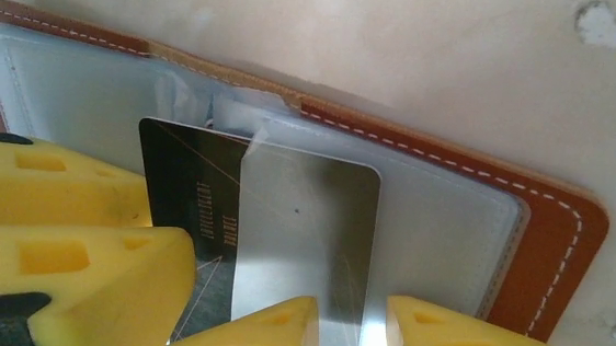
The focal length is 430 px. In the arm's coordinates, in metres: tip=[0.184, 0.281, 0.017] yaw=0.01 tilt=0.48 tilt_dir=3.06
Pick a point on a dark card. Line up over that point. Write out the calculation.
Dark card: pixel (181, 176)
Spot straight below the gripper: (361, 305)
Offset right in the image ≈ -0.042 m
Offset up in the image ≈ 0.026 m
Image right, in the arm's axes = (cos(yaw), sin(yaw)) = (cos(0.01), sin(0.01)) = (1.000, 0.010)
Image up, in the arm's axes = (-sin(yaw), cos(yaw)) = (-0.010, 1.000)
Move = offset right · image right + offset up · image up = -0.042 · (1.000, 0.010) + 0.026 · (-0.010, 1.000) = (-0.042, 0.026) m
Target = tip + move = (0.184, 0.281) + (-0.042, 0.026) = (0.142, 0.307) m
Distance to move = √((-0.042)² + 0.026²) = 0.049 m
Lined up to begin with (within 0.02 m)? 0.049 ≥ 0.02, so no
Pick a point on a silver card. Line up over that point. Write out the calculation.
Silver card: pixel (307, 226)
Spot straight below the gripper: (361, 305)
Offset right in the image ≈ -0.012 m
Offset up in the image ≈ 0.018 m
Image right, in the arm's axes = (cos(yaw), sin(yaw)) = (cos(0.01), sin(0.01)) = (1.000, 0.010)
Image up, in the arm's axes = (-sin(yaw), cos(yaw)) = (-0.010, 1.000)
Move = offset right · image right + offset up · image up = -0.012 · (1.000, 0.010) + 0.018 · (-0.010, 1.000) = (-0.012, 0.018) m
Target = tip + move = (0.184, 0.281) + (-0.012, 0.018) = (0.172, 0.299) m
Distance to move = √((-0.012)² + 0.018²) = 0.022 m
Lined up to begin with (within 0.02 m)? 0.022 ≥ 0.02, so no
